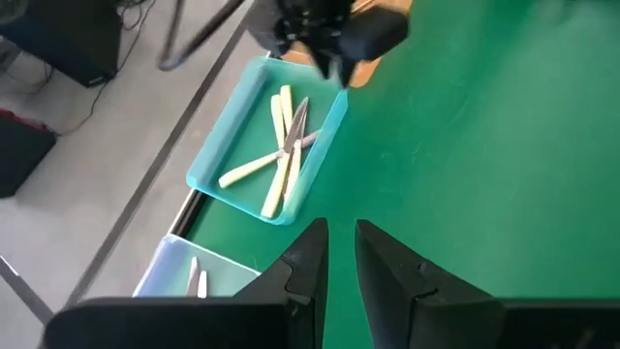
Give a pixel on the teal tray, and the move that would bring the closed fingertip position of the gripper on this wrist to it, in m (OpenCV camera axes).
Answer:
(208, 174), offset (-0.189, -0.023, 0.430)

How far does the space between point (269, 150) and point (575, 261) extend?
1.468ft

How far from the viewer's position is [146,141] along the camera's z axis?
187.0 cm

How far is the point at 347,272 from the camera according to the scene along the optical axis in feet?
1.451

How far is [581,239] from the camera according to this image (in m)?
0.369

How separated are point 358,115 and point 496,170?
219 millimetres

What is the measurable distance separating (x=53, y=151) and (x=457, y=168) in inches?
100.87

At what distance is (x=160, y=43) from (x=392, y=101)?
2.159 m

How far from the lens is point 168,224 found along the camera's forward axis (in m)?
1.618

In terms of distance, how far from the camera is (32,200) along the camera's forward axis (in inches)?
78.76

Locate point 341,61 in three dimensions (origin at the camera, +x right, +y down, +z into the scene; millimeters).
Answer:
(31, -127, 344)

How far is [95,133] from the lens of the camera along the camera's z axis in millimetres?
2028

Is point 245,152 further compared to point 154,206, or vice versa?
point 154,206

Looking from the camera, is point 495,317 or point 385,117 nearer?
point 495,317

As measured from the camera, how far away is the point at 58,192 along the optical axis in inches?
76.91

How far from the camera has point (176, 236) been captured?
477 millimetres

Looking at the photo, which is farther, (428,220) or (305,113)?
(305,113)

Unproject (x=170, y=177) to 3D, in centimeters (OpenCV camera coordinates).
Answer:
(-78.5, 0.3, 172.1)
